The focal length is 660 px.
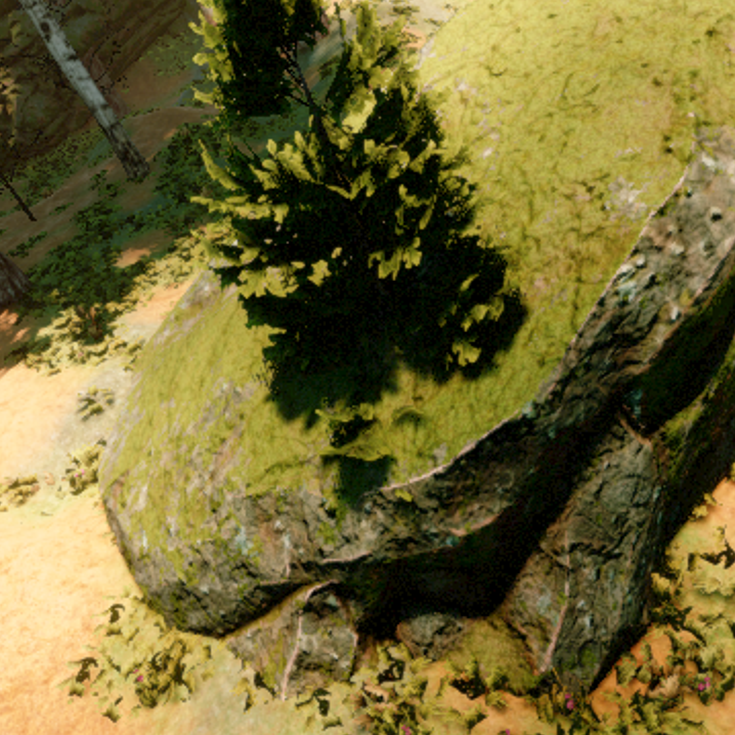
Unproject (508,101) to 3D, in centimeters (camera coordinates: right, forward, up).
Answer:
(158, 738, 294)

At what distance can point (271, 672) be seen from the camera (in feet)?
24.0

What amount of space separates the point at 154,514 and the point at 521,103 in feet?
21.9

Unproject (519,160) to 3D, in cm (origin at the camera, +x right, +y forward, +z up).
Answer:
(157, 684, 212)

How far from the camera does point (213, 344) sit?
9.27 meters

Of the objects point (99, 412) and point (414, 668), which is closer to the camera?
point (414, 668)

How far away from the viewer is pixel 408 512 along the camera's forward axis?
618 centimetres

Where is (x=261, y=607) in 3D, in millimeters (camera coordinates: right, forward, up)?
(-1222, 7469, -2778)

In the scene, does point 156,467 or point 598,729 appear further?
point 156,467

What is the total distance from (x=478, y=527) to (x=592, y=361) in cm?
184

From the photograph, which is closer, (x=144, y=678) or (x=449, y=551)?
(x=449, y=551)

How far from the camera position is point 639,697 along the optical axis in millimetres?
6498

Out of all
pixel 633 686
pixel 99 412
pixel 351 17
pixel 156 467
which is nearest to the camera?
pixel 633 686

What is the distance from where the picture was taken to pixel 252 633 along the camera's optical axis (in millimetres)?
7620

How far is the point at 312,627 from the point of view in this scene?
7.10 meters

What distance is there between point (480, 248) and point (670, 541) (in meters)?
4.09

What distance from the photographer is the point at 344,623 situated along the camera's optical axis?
279 inches

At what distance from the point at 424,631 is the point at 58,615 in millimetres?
5383

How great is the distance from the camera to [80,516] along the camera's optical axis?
10.4 meters

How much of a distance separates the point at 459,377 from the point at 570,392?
104cm

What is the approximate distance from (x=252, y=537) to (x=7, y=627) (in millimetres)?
4528

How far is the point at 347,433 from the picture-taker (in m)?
6.77

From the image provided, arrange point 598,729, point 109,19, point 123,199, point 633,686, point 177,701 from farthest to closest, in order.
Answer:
point 109,19, point 123,199, point 177,701, point 633,686, point 598,729
